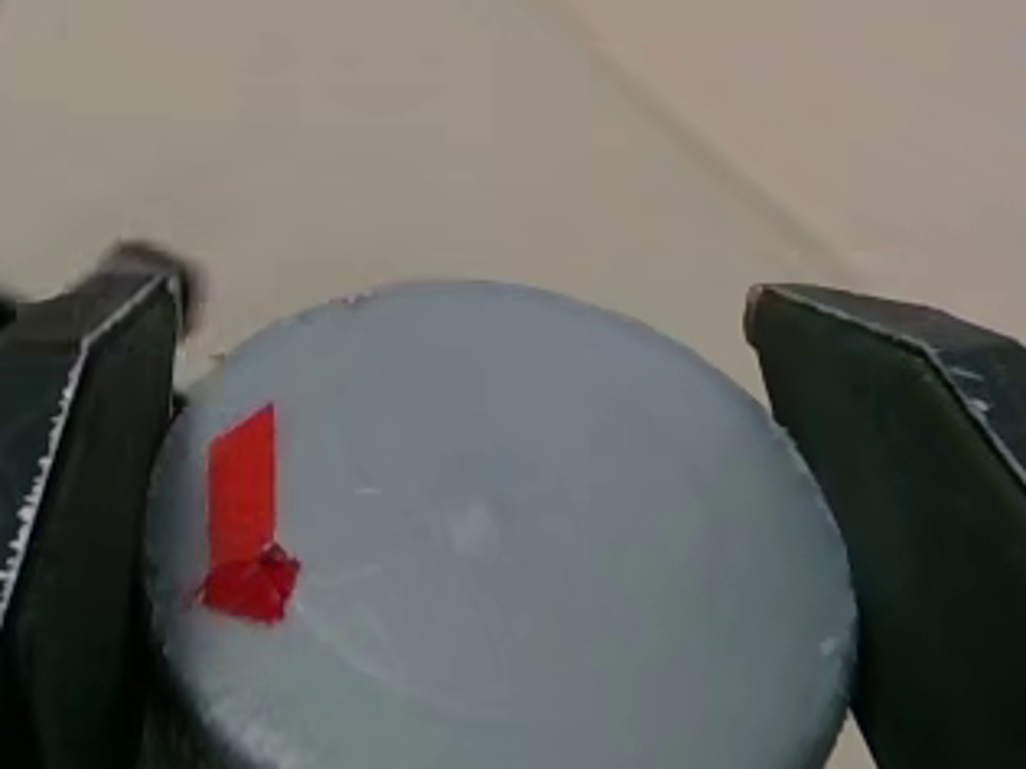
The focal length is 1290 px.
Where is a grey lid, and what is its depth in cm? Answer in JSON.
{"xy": [558, 653], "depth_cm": 7.4}
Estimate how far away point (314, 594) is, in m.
0.07
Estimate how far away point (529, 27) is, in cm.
50.6
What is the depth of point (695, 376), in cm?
9.2
